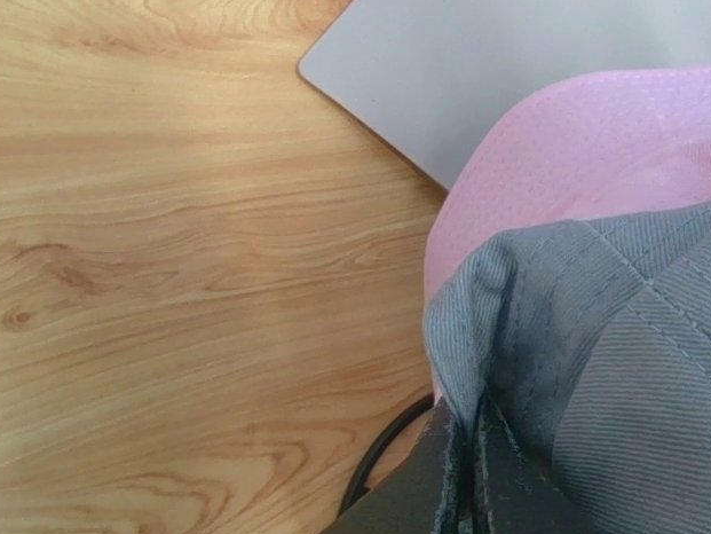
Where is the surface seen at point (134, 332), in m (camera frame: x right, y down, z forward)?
(-0.069, 0.022, 0.249)

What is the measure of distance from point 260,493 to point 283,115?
13.7 cm

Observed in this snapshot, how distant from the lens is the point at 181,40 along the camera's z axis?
28.0 cm

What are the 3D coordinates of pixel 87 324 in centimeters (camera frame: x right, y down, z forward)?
(-8.2, 1.9, 24.5)

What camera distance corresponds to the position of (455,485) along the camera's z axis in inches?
3.90

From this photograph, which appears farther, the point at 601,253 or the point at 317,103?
the point at 317,103

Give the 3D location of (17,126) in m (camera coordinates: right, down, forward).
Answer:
(-0.103, -0.043, 0.253)

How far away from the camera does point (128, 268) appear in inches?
9.99

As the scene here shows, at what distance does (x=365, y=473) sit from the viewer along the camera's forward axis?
263 millimetres

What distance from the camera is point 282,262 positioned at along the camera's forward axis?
10.76 inches

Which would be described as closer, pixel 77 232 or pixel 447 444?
pixel 447 444

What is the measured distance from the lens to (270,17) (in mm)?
296

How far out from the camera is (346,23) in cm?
30.6

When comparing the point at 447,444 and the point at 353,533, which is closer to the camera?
the point at 353,533

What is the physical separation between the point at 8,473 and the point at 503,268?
166 mm

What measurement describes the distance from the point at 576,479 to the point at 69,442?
0.550 ft

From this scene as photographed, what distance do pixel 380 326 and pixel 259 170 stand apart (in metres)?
0.071

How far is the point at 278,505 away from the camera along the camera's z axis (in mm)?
250

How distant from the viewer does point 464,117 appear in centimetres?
31.1

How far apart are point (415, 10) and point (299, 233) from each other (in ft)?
0.366

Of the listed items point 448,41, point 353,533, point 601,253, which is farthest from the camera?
point 448,41

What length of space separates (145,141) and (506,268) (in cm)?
16.6

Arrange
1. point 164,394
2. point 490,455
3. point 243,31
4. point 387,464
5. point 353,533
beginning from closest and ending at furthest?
1. point 353,533
2. point 490,455
3. point 164,394
4. point 387,464
5. point 243,31
